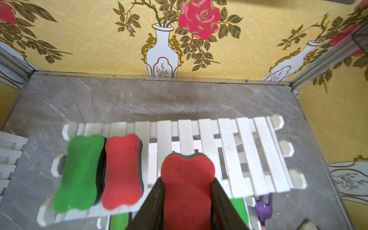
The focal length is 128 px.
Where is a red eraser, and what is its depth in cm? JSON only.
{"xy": [187, 169], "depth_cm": 8.5}
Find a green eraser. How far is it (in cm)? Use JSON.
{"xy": [79, 173], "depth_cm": 13.4}
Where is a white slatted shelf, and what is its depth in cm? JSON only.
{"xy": [245, 151], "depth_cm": 18.7}
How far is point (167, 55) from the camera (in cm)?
49.2
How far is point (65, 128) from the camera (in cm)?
15.3
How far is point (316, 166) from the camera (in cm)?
48.5
